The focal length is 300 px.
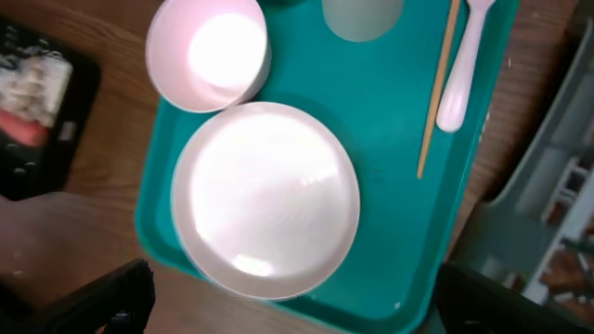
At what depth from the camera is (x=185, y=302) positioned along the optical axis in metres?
0.326

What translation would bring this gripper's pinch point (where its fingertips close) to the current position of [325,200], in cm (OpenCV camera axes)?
(3.0, -0.2, 19.2)

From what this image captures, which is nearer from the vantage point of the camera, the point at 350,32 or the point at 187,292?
the point at 350,32

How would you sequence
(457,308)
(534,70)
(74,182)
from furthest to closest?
1. (74,182)
2. (534,70)
3. (457,308)

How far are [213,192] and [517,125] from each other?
0.936ft

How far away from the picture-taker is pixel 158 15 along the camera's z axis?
0.277m

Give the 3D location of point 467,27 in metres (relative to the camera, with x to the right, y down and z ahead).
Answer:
(0.148, -0.118, 0.255)

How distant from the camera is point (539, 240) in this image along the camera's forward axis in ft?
0.592

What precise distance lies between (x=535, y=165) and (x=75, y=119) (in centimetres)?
44.7

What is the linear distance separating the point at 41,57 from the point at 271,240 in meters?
0.361

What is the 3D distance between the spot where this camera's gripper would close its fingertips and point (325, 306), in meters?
0.222

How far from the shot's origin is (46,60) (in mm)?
362

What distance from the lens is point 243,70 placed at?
304mm

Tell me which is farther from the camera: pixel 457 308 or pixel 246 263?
pixel 246 263

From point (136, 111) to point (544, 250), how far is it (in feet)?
1.243

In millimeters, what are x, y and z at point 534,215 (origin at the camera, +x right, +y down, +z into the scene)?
(160, 33, 199)

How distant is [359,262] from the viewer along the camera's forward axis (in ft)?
0.924

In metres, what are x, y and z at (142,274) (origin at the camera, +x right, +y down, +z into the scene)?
(-0.045, 0.032, 0.089)

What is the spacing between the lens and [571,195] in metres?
0.180

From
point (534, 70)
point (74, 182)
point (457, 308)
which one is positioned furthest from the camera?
point (74, 182)

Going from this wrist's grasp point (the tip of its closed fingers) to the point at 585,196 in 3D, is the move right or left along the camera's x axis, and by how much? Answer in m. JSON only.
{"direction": "right", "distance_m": 0.161}

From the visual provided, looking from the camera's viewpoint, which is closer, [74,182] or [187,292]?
[187,292]

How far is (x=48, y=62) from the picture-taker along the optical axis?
1.183 ft

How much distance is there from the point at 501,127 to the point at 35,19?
1.759 feet

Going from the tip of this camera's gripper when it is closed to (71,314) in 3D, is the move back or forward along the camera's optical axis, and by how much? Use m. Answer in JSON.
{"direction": "back", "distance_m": 0.033}

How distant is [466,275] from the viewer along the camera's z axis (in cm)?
8.0

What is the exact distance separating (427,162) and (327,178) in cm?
9.0
